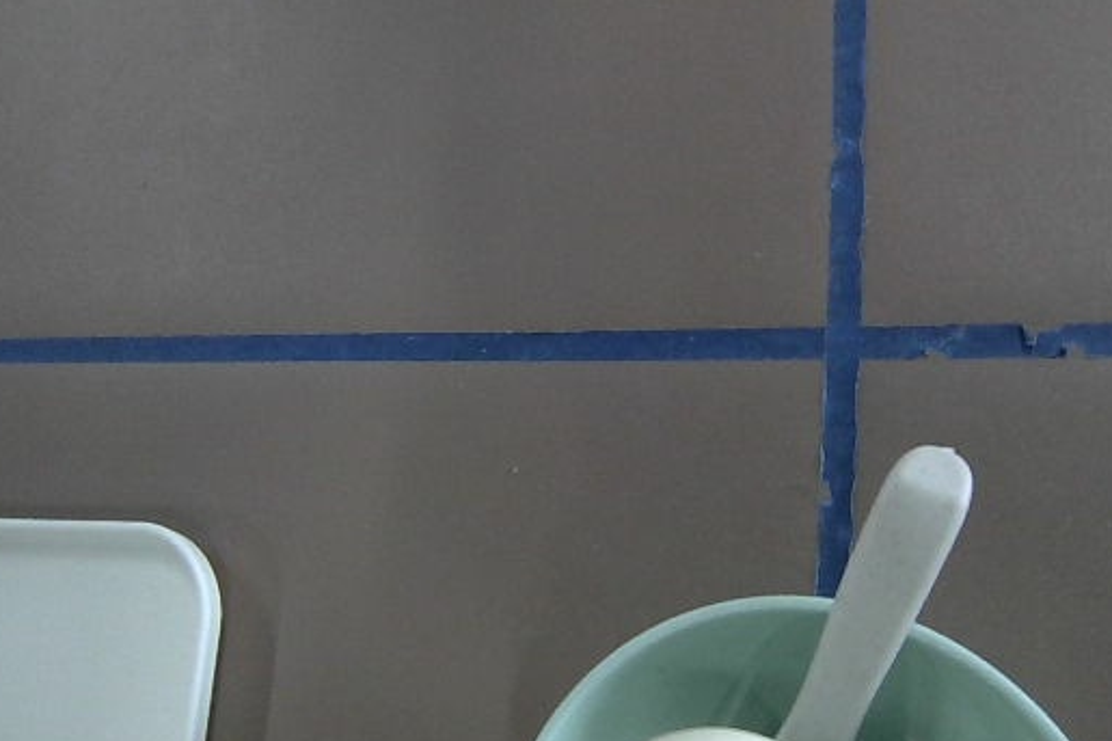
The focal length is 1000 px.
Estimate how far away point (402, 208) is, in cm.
34.7
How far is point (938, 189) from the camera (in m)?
0.291
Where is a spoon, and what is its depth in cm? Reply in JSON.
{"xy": [918, 510], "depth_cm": 20.5}
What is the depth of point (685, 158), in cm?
31.8
